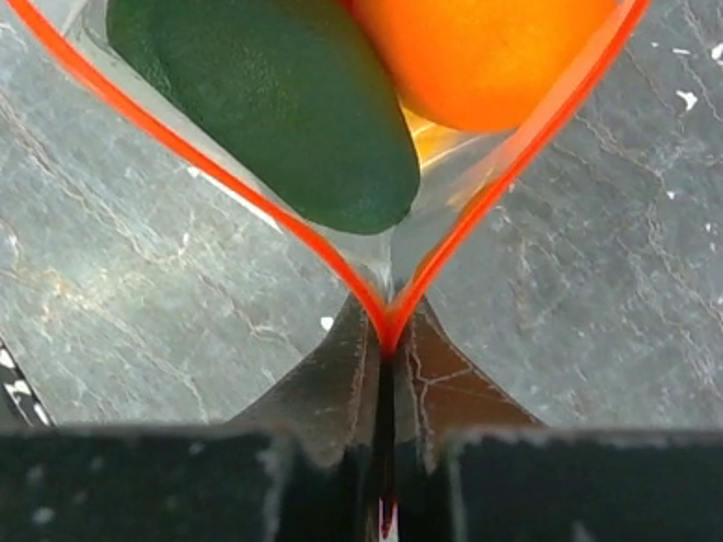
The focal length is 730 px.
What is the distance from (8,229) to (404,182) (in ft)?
0.76

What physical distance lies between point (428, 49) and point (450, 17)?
10 millimetres

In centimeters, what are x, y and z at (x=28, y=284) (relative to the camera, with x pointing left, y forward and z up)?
(15.9, 35.5, -0.6)

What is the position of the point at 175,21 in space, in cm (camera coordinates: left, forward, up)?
(4.3, 16.4, 5.7)

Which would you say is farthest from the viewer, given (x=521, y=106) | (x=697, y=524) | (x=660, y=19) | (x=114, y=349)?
(x=114, y=349)

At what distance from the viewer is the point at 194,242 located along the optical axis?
34.8 centimetres

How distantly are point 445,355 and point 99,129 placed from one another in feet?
0.89

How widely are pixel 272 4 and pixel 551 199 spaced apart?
8.12 inches

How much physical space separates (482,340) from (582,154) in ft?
0.34

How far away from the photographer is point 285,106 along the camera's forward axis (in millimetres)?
171

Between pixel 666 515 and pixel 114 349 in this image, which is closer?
pixel 666 515

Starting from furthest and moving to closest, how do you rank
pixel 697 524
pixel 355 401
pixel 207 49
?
pixel 207 49 > pixel 355 401 > pixel 697 524

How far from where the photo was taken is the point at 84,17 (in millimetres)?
310

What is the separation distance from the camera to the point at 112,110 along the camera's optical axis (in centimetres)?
32.7

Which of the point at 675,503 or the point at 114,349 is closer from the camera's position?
the point at 675,503

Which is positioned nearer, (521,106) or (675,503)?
(675,503)

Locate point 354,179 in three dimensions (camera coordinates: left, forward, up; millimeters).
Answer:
(2, 185, 24)

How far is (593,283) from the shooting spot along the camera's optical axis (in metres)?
0.36

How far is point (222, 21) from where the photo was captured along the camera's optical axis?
165 mm

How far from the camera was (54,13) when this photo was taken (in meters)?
0.31

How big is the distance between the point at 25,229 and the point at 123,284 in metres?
0.05

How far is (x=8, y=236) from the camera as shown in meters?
0.35

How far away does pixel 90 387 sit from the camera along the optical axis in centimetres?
37.4
